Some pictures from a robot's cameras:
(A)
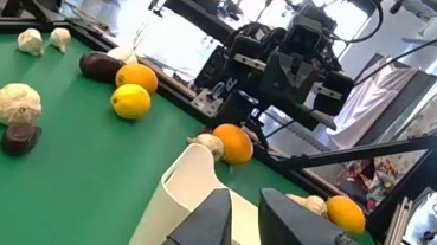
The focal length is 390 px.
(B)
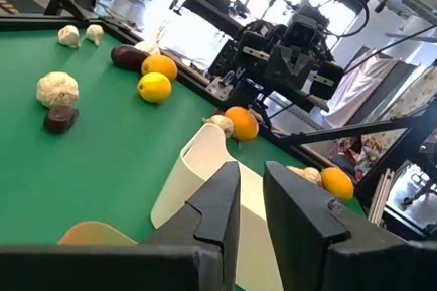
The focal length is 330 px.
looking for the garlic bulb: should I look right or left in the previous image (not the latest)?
Left.

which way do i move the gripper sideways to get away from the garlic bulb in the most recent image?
Right.

